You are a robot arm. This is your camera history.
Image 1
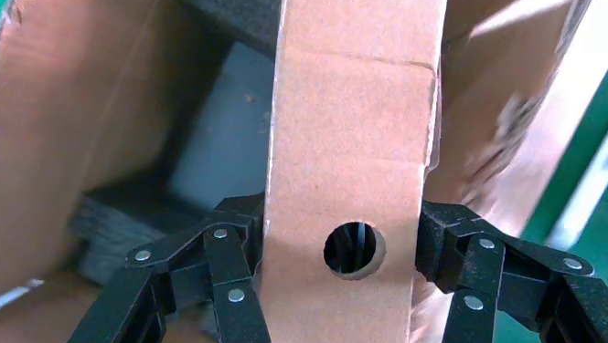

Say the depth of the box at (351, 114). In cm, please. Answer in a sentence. The box at (351, 114) has a depth from the camera of 12.6 centimeters.
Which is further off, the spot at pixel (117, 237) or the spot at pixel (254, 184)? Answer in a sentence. Of the spot at pixel (117, 237) and the spot at pixel (254, 184), the one sitting further away is the spot at pixel (254, 184).
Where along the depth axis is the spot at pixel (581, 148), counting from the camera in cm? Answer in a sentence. Seen from the camera, the spot at pixel (581, 148) lies at a depth of 46.7 centimeters.
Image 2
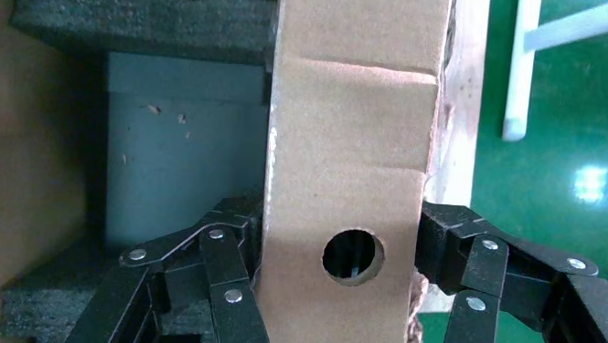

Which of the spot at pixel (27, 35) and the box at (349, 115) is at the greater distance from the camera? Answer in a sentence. Between the spot at pixel (27, 35) and the box at (349, 115), the object deeper in the scene is the spot at pixel (27, 35).
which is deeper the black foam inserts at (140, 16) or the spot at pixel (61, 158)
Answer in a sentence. Checking the black foam inserts at (140, 16) against the spot at pixel (61, 158), the farther from the camera turns out to be the spot at pixel (61, 158).
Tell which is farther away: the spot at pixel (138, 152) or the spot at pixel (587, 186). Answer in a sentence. Ranking the spot at pixel (138, 152) and the spot at pixel (587, 186) by depth, the farther comes out as the spot at pixel (587, 186).
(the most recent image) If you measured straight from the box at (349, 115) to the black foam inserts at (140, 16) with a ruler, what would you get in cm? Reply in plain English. Straight-line distance, the box at (349, 115) to the black foam inserts at (140, 16): 25.4 centimeters.
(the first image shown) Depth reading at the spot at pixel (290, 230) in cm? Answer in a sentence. The camera is separated from the spot at pixel (290, 230) by 12.9 centimeters.
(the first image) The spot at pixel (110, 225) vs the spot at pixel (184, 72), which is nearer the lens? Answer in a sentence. Between the spot at pixel (184, 72) and the spot at pixel (110, 225), the nearer to the camera turns out to be the spot at pixel (110, 225).
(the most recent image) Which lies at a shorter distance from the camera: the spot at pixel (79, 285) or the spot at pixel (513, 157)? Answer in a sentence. Comparing the spot at pixel (79, 285) with the spot at pixel (513, 157), the nearer to the camera is the spot at pixel (79, 285).
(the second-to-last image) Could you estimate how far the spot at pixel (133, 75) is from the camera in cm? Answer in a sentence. In camera coordinates, the spot at pixel (133, 75) has a depth of 37.7 centimeters.
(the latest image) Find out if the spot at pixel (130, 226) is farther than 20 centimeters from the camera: yes
